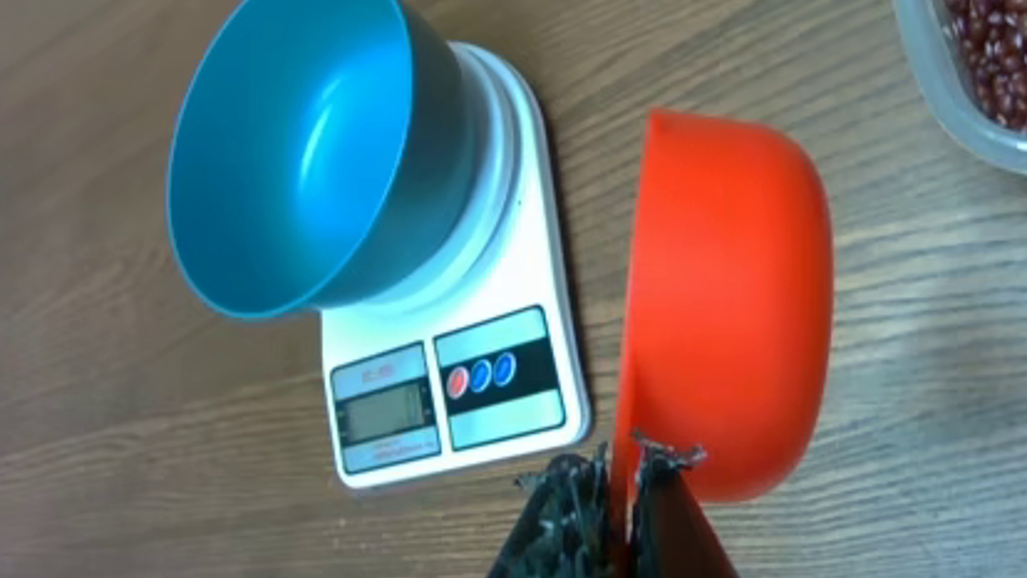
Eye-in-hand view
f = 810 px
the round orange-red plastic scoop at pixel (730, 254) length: 2 in
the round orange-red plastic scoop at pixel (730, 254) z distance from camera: 4 in
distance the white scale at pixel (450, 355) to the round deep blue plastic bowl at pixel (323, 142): 5 in
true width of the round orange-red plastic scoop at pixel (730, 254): 1 in
